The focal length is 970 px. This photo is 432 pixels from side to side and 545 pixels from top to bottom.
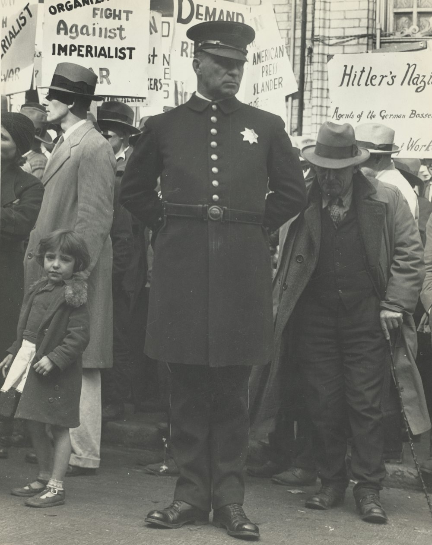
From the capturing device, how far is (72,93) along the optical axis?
18.1 feet

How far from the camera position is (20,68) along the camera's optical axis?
6.75 meters

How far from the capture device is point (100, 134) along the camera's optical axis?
559cm

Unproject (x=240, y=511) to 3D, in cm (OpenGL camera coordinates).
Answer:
(11, -108, -438)

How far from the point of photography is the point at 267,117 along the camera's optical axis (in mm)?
4570

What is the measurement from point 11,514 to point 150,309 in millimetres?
1144

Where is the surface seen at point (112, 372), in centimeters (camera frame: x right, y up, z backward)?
(-73, -70, -680)

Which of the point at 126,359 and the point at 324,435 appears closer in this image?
the point at 324,435

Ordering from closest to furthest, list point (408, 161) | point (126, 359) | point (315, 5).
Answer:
point (126, 359), point (408, 161), point (315, 5)

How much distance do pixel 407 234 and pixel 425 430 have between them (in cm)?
104

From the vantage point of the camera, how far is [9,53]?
6.68 meters

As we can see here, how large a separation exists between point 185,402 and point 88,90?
81.1 inches

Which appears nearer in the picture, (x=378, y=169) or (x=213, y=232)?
(x=213, y=232)

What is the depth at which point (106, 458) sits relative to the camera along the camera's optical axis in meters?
6.03

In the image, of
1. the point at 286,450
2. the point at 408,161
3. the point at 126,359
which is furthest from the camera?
the point at 408,161

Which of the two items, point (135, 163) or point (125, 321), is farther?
point (125, 321)

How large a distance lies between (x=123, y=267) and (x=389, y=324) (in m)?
2.09

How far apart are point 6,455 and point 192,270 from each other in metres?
2.08

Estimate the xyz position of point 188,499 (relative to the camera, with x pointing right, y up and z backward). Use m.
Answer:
(-0.13, -1.04, -4.45)

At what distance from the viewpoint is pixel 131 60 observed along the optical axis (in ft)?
23.4

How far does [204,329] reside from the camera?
14.5 feet

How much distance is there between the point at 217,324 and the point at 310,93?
22.4 feet

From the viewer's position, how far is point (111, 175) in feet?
18.0
